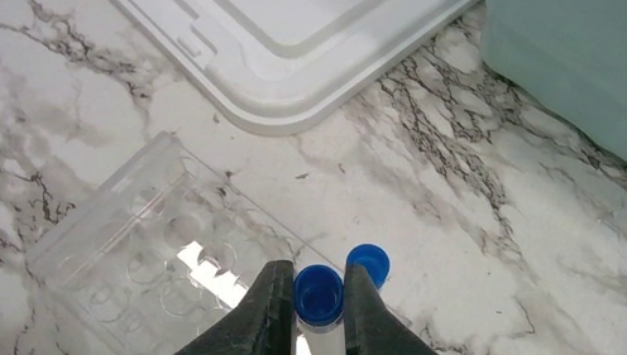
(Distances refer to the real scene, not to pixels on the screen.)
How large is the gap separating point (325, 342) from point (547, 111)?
0.17 m

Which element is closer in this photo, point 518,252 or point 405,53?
point 518,252

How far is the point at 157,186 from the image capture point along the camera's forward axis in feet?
0.86

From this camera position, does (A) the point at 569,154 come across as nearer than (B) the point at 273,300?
No

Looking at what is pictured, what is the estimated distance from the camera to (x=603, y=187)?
0.873ft

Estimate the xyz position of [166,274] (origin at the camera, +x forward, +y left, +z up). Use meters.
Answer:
(0.245, 0.065, -0.043)

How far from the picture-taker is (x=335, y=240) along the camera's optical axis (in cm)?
25.3

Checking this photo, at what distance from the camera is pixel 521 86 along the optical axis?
11.35 inches

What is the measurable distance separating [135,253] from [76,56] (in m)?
0.12

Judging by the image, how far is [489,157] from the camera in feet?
0.90

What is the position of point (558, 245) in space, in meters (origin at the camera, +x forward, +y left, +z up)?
(0.252, -0.116, -0.032)

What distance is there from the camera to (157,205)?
25.9cm

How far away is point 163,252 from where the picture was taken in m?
0.25

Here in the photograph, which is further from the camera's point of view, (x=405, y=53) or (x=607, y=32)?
(x=405, y=53)

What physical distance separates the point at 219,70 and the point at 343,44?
0.214ft

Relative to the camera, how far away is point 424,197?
0.864 ft

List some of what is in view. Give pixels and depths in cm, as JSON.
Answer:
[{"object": "vial", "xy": [317, 294], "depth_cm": 13.2}]

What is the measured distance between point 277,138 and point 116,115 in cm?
8.3
